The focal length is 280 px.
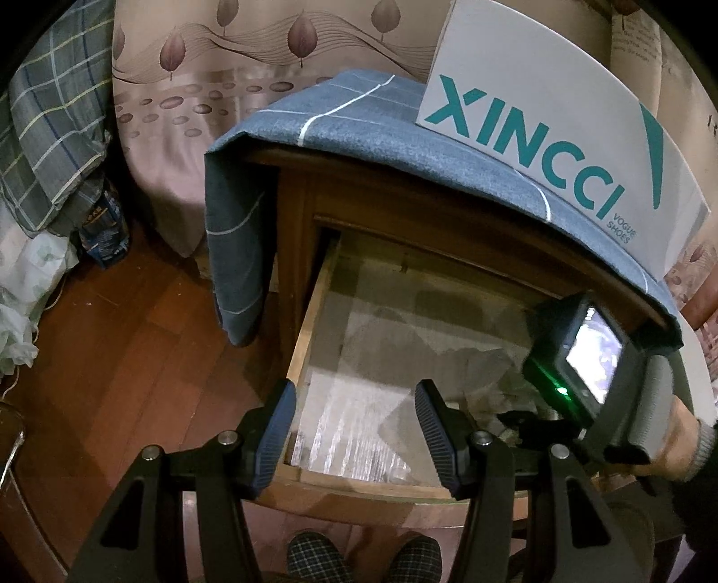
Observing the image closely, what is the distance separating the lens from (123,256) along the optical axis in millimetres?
605

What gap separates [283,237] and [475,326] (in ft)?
0.916

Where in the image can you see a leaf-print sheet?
(202,90)

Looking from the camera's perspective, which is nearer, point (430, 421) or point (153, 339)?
point (430, 421)

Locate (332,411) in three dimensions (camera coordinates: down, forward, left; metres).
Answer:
(0.103, 0.263, 0.022)

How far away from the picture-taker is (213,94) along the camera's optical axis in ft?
1.140

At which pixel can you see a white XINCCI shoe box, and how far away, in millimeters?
[538,134], 127 millimeters

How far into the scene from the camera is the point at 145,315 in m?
0.536

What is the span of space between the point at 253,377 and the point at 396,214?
45.7cm

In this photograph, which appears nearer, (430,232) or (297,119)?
(297,119)

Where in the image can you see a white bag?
[27,292]

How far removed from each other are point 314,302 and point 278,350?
1.171 ft

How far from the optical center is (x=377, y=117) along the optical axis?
0.147 m

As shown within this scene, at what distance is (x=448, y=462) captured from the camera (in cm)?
7.2

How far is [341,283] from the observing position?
35.2 centimetres

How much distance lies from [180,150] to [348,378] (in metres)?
0.545

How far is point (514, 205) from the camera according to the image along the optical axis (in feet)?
0.367

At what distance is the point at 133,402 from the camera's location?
42.1 centimetres

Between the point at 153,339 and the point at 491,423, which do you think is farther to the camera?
the point at 153,339

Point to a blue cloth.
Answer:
(359, 117)

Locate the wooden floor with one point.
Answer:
[112,337]

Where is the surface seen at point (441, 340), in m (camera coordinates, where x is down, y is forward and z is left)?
(0.040, 0.336, -0.110)
